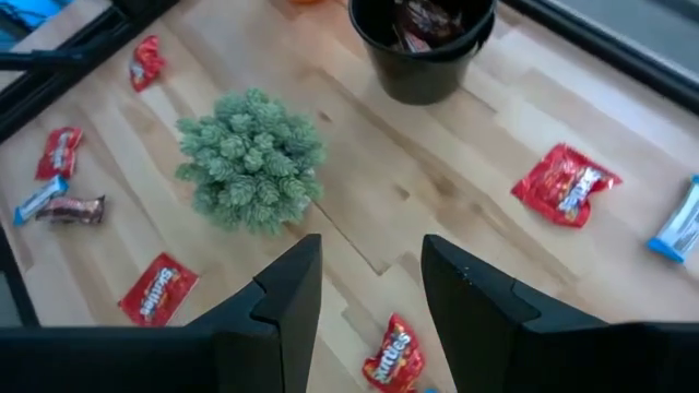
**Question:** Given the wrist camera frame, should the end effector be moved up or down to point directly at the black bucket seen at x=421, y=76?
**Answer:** Shift up, then it points at the black bucket.

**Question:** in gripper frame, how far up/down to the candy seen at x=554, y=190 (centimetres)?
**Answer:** Shift 7.0 cm down.

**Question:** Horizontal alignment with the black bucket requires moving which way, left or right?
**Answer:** Confirmed: right.

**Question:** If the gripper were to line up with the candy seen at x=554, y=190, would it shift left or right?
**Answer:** Right, as far as I can tell.

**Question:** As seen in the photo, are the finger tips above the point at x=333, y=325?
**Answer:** Yes.

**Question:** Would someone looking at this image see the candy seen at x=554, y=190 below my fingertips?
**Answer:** No.

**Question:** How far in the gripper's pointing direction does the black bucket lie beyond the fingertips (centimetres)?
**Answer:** Estimated 29.3 cm.

